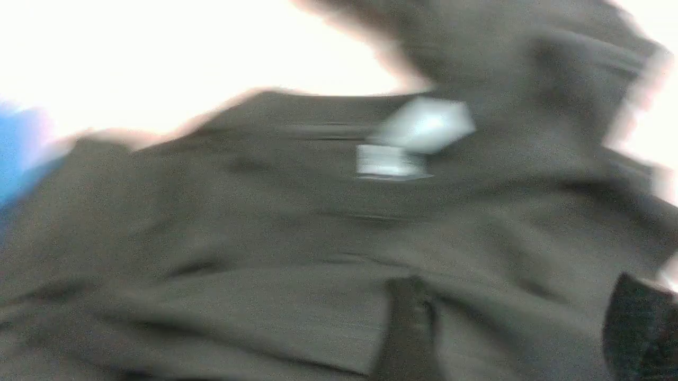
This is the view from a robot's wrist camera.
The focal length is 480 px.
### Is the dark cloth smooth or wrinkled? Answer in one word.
Wrinkled

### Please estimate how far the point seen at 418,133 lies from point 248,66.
~12.0 cm

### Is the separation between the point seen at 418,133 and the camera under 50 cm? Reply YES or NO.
YES

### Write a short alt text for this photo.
A blurry close-up of a dark grey garment or cloth with pale patches near its upper middle, lying on a bright surface.

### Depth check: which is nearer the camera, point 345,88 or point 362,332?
point 362,332

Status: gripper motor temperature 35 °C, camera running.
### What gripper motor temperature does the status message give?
The status message gives a gripper motor temperature of 35 °C.

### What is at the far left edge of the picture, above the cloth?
A blurred blue patch

